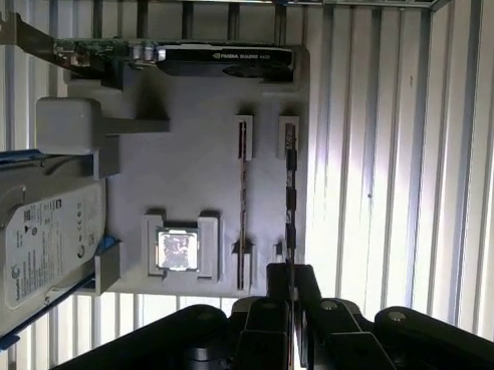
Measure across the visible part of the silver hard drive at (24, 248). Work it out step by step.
Real span ≈ 9.8 cm
Endpoints: (24, 161), (24, 321)
Span in pixels = 321 − 161 = 160 px
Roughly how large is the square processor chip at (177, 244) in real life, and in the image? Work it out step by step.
Real span ≈ 3.5 cm
Endpoints: (176, 270), (178, 229)
Span in pixels = √((178 − 176)² + (270 − 229)²) = 41 px
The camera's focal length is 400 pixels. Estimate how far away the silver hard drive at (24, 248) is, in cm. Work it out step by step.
Depth = focal length × real span / span in pixels = 400 × 9.8 / 160 = 24.5 cm
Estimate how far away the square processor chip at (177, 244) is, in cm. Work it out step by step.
Depth = focal length × real span / span in pixels = 400 × 3.5 / 41 = 34.1 cm
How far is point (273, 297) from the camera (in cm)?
12.8
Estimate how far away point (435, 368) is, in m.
0.094
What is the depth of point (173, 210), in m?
0.339
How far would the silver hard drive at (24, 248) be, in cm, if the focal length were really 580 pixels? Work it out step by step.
Depth = focal length × real span / span in pixels = 580 × 9.8 / 160 = 35.5 cm
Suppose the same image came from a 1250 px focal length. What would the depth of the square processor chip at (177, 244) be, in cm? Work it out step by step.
Depth = focal length × real span / span in pixels = 1250 × 3.5 / 41 = 106.7 cm
